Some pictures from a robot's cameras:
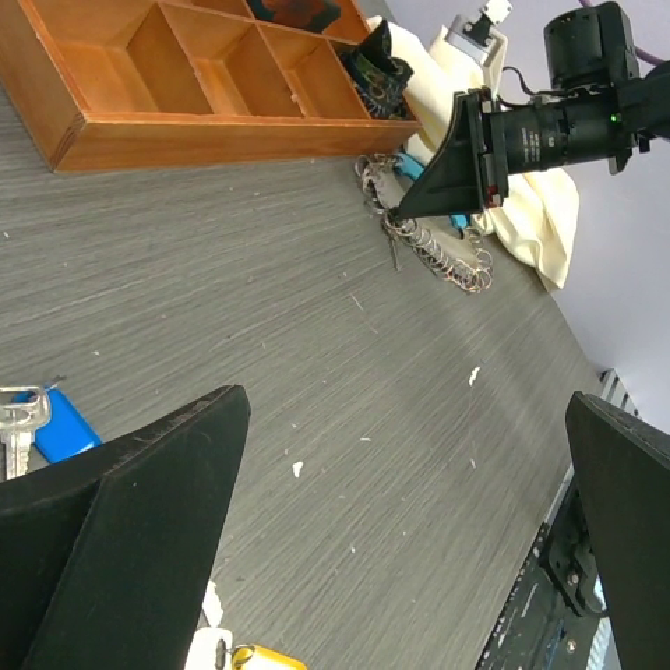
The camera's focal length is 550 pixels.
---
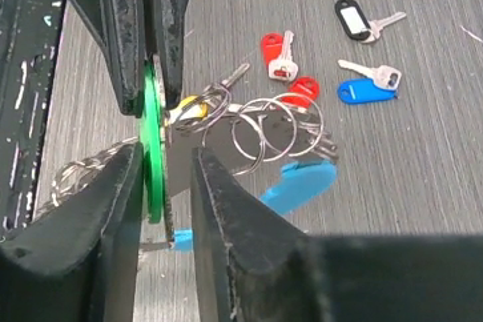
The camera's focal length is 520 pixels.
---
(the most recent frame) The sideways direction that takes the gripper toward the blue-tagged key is right.
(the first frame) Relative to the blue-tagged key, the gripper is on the right.
